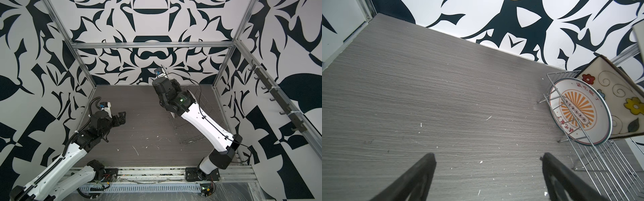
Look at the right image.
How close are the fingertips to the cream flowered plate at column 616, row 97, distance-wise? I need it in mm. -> 440
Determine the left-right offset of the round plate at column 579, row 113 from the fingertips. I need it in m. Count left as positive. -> -0.288
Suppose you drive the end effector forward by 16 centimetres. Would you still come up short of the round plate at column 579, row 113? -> yes
